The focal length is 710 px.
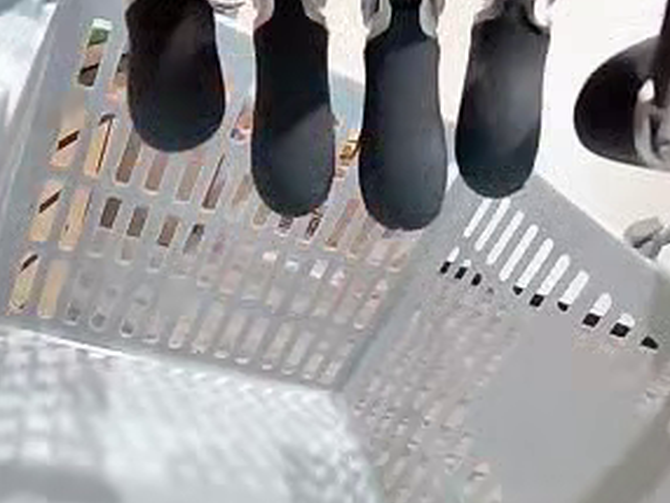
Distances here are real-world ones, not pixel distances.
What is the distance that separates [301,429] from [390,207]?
0.868ft

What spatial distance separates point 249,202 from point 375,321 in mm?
99

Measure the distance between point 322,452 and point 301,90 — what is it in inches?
10.67

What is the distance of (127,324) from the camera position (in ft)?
1.15

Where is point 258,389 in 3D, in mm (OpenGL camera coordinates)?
(-39, -69, -381)

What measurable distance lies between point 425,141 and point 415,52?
16mm

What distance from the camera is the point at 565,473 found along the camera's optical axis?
26.9 centimetres

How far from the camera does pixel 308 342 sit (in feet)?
1.25

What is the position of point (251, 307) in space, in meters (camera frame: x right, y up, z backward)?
(-0.041, -0.027, -0.364)

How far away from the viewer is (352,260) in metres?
0.36

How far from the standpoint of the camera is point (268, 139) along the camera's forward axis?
0.12 m

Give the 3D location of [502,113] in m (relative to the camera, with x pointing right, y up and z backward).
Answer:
(0.029, 0.024, -0.119)

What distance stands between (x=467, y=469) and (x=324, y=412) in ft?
0.32

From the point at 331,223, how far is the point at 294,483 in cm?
12.0

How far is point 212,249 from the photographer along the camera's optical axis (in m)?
0.34

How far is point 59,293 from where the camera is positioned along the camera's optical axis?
335 millimetres

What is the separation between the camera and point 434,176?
4.86 inches

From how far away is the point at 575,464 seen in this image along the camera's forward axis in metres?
0.27
